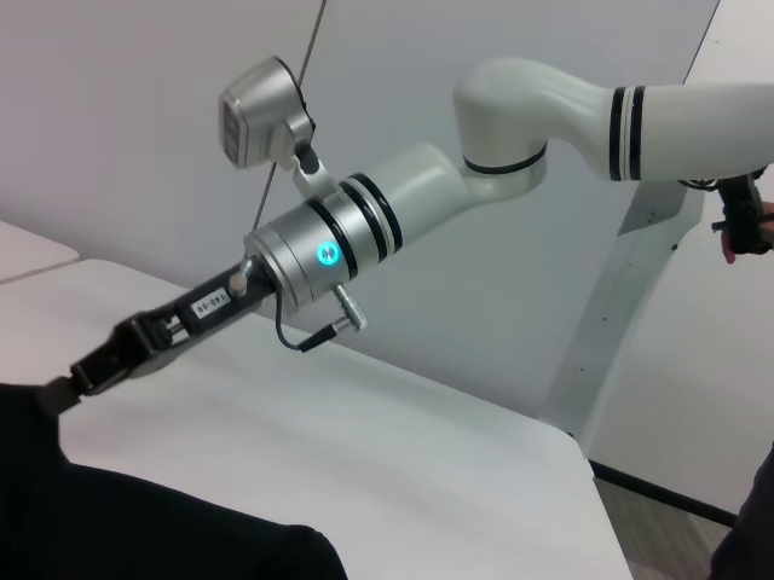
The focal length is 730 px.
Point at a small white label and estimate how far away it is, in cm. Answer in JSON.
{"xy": [215, 299], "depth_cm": 45.8}
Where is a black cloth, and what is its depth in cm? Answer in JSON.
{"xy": [79, 522], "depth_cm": 37.4}
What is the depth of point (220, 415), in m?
0.57
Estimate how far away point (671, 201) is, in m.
1.97
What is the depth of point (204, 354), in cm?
67.4
